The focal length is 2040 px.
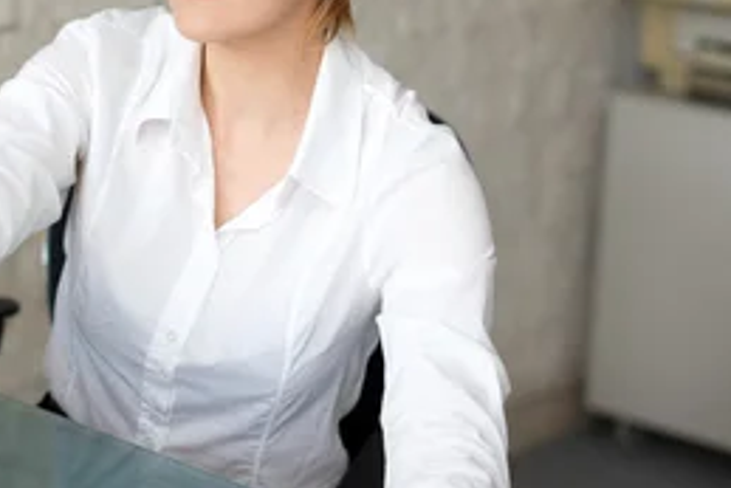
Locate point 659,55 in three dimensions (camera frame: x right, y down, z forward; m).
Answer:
(0.59, -0.38, 4.14)

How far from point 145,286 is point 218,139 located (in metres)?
0.17

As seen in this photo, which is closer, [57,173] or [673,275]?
[57,173]

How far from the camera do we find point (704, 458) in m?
4.25

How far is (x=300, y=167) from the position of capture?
2079 mm

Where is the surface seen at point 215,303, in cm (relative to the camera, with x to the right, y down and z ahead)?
(-16, 6, 213)

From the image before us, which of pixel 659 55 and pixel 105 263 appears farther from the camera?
pixel 659 55

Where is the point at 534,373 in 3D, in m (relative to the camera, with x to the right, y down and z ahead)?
(0.34, 0.26, 4.22)

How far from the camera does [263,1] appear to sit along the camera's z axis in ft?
6.75

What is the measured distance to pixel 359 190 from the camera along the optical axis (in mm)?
2085

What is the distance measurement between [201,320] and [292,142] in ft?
0.68

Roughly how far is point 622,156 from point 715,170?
0.71 ft

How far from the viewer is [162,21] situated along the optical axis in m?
2.25

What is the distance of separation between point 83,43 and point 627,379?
2238mm

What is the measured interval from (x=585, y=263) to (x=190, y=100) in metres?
2.23

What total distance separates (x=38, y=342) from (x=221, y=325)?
117cm

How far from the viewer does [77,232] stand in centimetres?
220

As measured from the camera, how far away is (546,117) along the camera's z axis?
159 inches

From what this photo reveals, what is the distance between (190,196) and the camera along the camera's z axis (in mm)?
2146

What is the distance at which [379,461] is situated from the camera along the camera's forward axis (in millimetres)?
2203
